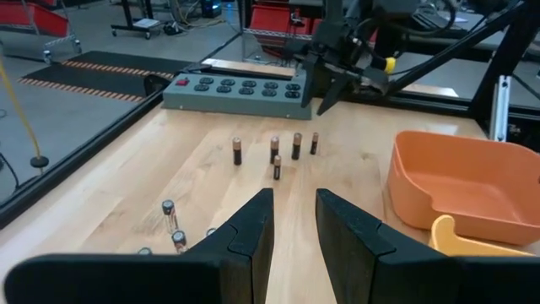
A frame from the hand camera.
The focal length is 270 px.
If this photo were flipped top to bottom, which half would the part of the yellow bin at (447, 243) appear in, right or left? right
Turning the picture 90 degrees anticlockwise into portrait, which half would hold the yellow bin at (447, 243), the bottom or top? top
